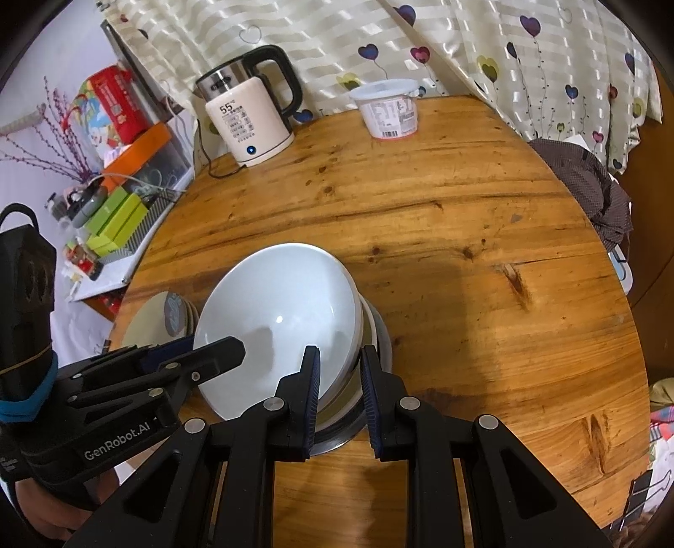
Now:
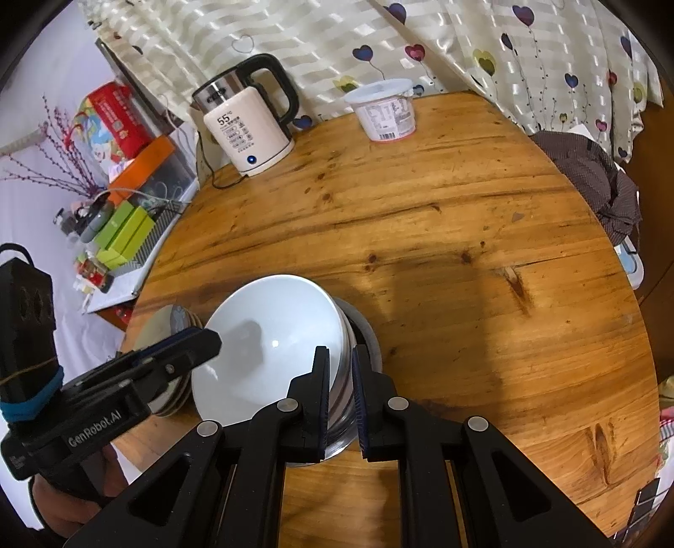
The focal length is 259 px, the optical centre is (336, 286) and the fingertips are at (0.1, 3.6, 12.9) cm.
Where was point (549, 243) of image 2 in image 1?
[546, 244]
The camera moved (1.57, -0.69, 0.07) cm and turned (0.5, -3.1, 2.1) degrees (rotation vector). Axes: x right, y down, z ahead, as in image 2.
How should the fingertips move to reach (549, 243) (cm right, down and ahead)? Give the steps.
Same point in image 1: (546, 244)
Lens distortion: too large to triangulate
Depth by eye ≈ 17.7 cm
Right of the camera ≈ 19.7 cm
Down from the camera ≈ -4.0 cm
Offset = (right, down, depth) - fingertips = (19.7, -4.0, 17.7) - (0.1, 3.6, 12.9) = (19.6, -7.6, 4.8) cm
If I closed now, would that point be between the fingertips? no
